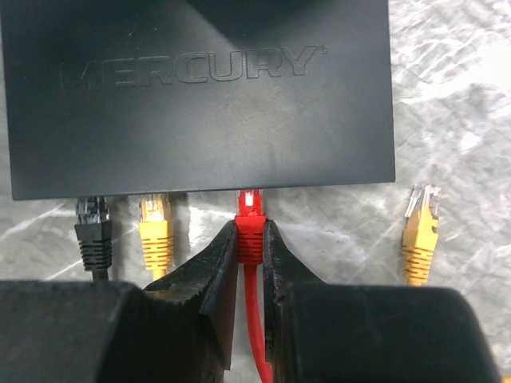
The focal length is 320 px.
What's the distance from the claw tips to the yellow plug at x=155, y=225? 4.3 cm
